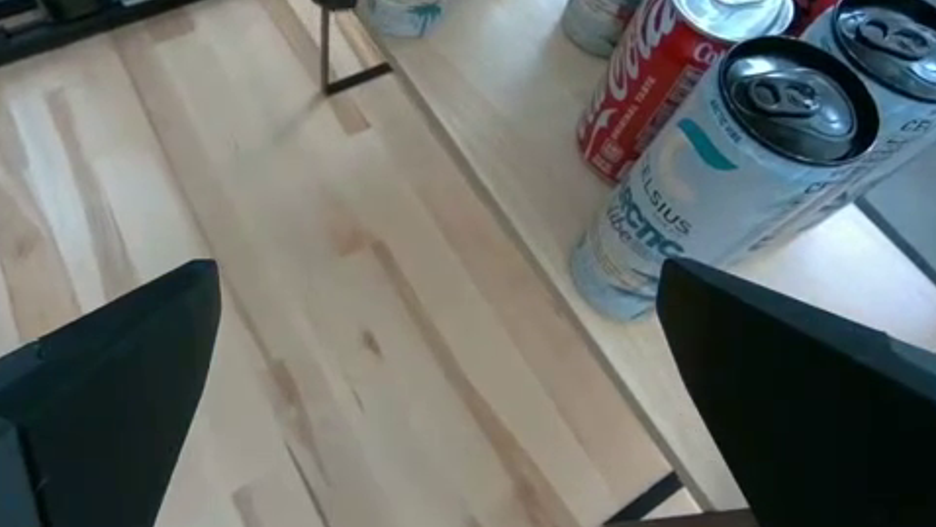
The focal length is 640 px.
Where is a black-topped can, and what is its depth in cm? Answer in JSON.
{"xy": [913, 51], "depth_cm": 22.6}
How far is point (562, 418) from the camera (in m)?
0.446
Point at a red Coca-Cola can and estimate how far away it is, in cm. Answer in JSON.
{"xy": [721, 2], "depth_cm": 27.6}
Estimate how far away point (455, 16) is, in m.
0.429
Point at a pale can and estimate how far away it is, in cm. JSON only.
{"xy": [770, 132], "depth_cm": 20.6}
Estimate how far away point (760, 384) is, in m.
0.083
